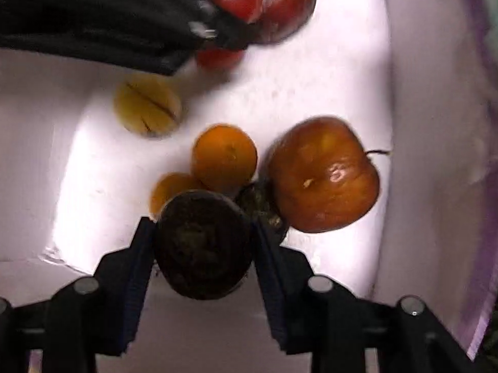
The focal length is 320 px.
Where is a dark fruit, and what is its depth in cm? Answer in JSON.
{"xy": [204, 247], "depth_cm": 10.1}
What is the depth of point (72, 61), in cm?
19.3
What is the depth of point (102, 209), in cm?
20.3
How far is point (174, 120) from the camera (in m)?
0.197
